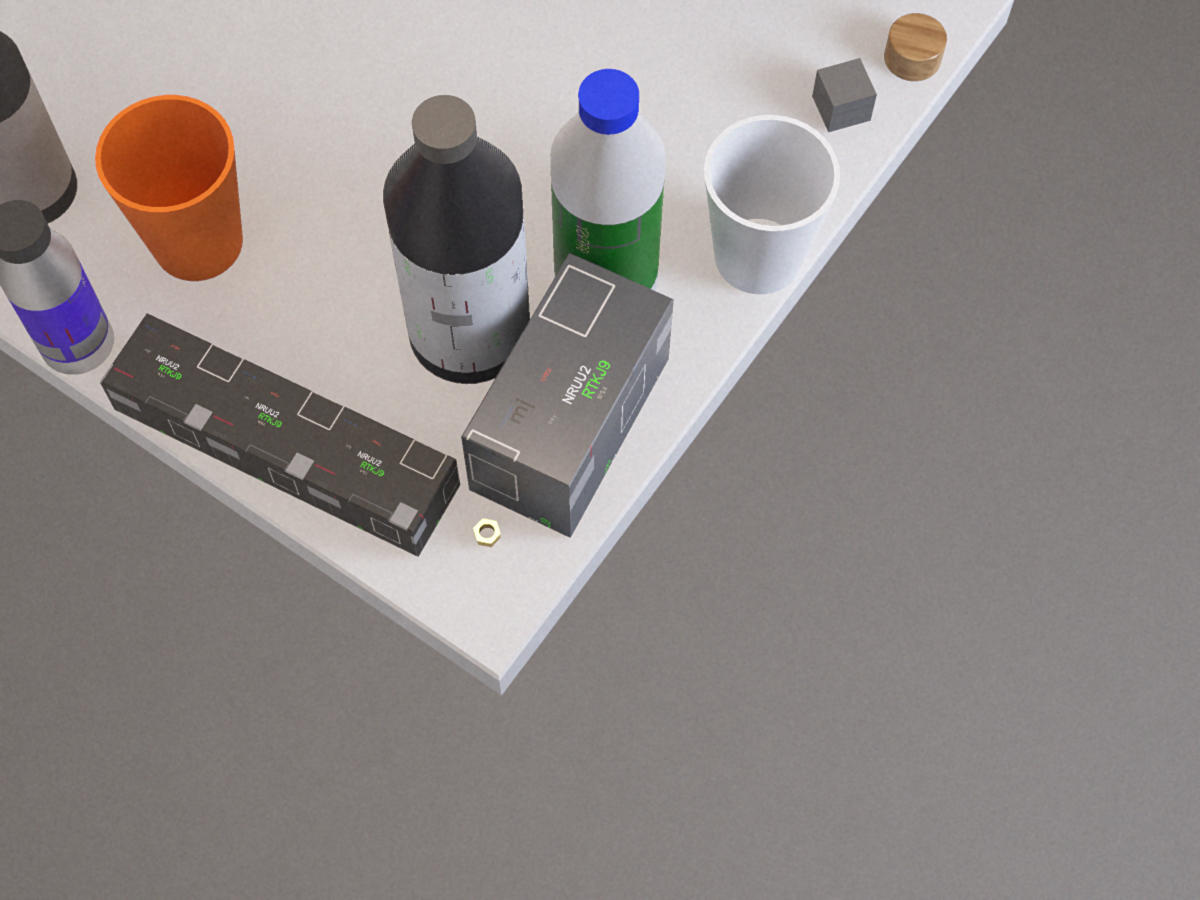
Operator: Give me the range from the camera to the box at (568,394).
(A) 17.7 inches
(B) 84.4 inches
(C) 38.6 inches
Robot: C
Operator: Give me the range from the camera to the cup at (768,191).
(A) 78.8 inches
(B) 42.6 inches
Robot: B
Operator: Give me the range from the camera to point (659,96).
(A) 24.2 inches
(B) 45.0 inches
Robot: B
